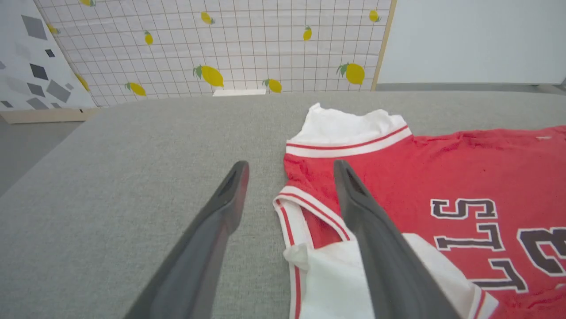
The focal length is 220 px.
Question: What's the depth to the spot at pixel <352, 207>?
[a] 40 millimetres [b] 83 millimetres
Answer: b

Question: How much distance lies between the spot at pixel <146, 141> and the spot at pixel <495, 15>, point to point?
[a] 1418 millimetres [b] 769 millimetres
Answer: a

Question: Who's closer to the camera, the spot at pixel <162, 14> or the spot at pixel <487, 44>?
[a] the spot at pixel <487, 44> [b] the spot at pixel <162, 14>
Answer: b

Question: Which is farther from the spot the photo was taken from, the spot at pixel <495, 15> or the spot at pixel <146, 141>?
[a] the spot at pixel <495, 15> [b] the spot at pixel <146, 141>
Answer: a

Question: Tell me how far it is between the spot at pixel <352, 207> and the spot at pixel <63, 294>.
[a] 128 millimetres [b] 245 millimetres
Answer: b

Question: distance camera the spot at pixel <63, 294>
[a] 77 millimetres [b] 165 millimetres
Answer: b

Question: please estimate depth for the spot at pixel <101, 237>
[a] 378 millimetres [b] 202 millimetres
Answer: b

